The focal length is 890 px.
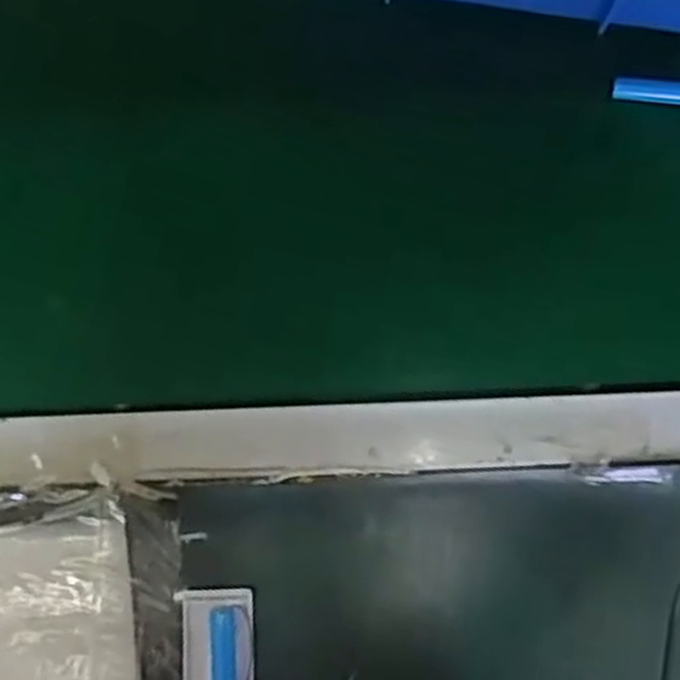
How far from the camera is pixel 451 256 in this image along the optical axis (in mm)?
663

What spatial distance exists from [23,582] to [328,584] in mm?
174

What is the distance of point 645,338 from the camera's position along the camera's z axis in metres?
0.596

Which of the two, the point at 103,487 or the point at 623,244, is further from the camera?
the point at 623,244

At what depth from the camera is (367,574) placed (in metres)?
0.527

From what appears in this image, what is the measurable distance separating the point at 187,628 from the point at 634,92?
42.6 cm

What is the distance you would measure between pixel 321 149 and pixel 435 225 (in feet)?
0.344

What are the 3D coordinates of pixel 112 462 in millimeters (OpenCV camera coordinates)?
(-134, 72, 524)

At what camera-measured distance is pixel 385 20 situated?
0.624m

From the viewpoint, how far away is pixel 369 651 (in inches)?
20.46

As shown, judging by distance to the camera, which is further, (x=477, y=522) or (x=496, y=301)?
(x=496, y=301)

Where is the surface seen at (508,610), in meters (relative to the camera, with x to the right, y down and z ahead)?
(0.096, 0.155, 0.526)

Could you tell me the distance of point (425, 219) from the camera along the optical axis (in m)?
0.663

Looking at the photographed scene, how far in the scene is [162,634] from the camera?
51.5 centimetres

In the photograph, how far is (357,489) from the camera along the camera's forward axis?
1.750ft

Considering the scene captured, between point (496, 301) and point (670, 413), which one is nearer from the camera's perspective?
point (670, 413)

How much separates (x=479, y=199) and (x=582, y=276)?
3.58 inches

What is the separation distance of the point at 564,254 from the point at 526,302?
0.044m

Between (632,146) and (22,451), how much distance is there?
1.413 ft

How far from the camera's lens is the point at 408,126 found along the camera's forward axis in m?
0.649

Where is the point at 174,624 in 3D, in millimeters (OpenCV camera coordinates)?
(-95, 163, 515)
